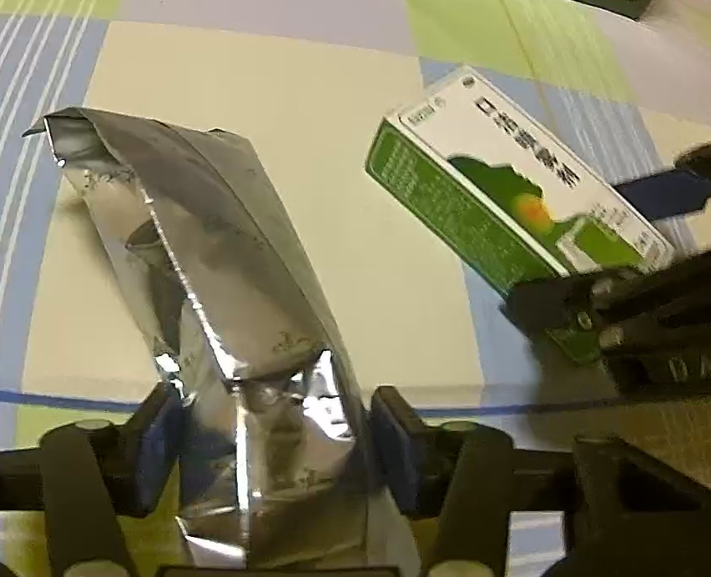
Depth-wise, how much farther is the table near <252, 8> than the silver foil pouch near <194, 250>?
15.1 cm.
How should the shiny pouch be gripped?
Grip it gently but securely, since the thin material can crumple or slip.
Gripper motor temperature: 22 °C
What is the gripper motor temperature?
22 °C
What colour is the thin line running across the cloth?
The thin line across the cloth is blue.
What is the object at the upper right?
A small green-and-white box
